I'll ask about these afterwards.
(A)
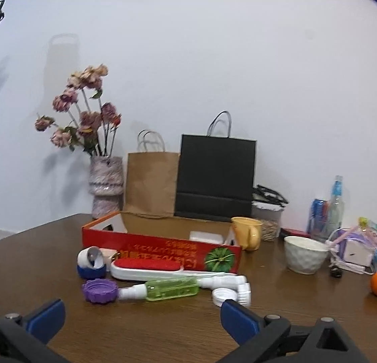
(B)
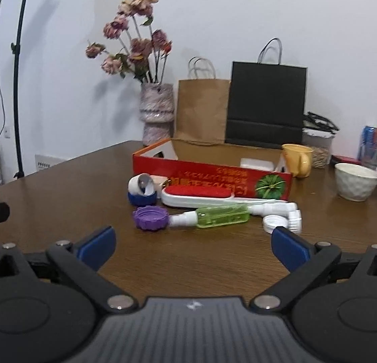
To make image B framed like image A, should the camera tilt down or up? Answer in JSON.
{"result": "up"}
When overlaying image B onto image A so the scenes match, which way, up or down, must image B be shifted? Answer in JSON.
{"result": "down"}
